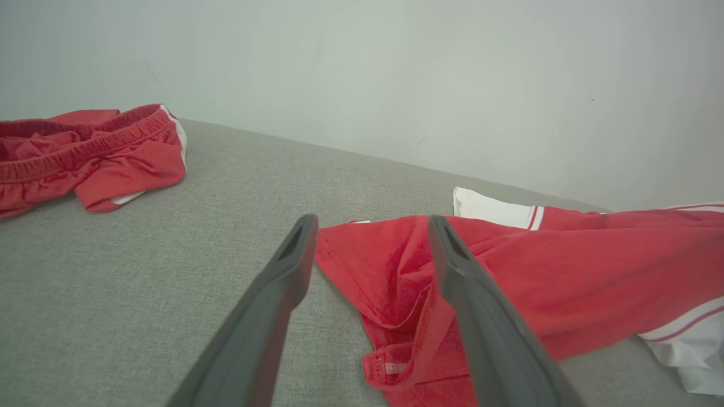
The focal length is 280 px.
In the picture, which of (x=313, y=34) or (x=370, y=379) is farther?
(x=313, y=34)

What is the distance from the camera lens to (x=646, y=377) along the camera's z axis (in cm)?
23.1

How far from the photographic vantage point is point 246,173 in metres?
0.322

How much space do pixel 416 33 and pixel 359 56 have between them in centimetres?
12.4

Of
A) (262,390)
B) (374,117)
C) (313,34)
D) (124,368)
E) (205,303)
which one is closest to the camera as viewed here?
(262,390)

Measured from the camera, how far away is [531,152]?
710mm

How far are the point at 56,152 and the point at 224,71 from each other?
421 millimetres

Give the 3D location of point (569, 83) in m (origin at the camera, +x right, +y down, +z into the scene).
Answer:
(0.486, -0.311, 0.626)

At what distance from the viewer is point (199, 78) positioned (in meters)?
0.556

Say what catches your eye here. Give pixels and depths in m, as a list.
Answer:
- red garment [85, 152]: 0.229 m

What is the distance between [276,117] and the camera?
0.610m

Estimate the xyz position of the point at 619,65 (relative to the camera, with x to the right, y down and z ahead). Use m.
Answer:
(0.603, -0.352, 0.612)

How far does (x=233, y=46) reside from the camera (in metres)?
0.531

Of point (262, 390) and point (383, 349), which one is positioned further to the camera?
point (383, 349)

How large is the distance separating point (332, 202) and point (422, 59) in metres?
0.442

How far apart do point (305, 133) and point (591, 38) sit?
26.42 inches

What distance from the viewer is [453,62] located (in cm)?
58.3

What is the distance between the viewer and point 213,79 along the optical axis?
1.835ft
